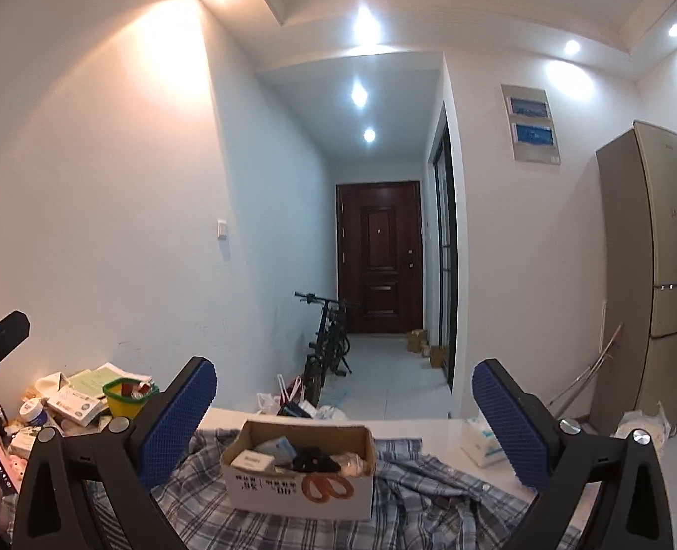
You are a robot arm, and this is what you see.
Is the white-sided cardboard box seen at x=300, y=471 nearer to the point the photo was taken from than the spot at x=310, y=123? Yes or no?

yes

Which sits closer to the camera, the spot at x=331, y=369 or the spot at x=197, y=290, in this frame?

Looks like the spot at x=197, y=290.

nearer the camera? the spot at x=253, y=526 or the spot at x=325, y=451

Looks like the spot at x=253, y=526.

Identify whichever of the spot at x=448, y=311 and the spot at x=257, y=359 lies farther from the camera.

the spot at x=448, y=311

